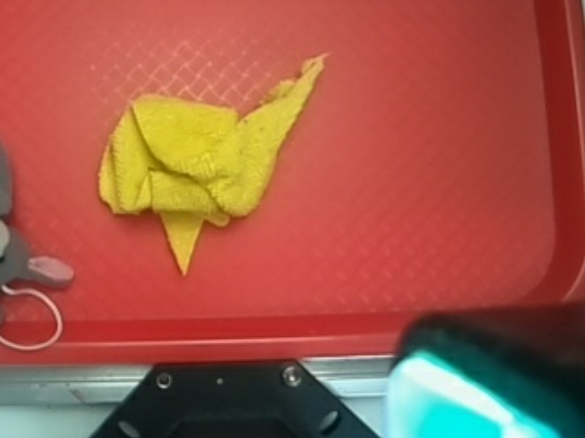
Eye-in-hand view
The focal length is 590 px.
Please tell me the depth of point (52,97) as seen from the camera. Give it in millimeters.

About 287 mm.

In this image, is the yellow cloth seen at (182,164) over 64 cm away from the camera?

no

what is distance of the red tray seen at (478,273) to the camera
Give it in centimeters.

Roughly 32.8 cm from the viewpoint.

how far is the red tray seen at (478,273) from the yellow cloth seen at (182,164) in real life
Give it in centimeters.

~16.5 cm

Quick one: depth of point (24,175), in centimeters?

Approximately 28.3 cm.

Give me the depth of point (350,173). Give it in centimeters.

It's about 31.7 cm away.

